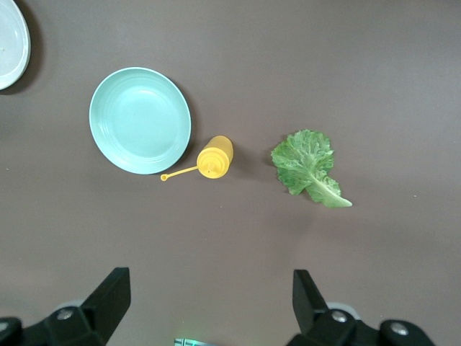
Prompt: For someone opposite the camera, to bring the yellow squeeze bottle @ column 215, row 158 closer to the green lettuce leaf, should I say move it to your left or right?
Response: left

Prompt: Pushing the green lettuce leaf from its right side in the image, would it travel toward the edge or the middle of the photo?
Response: the middle

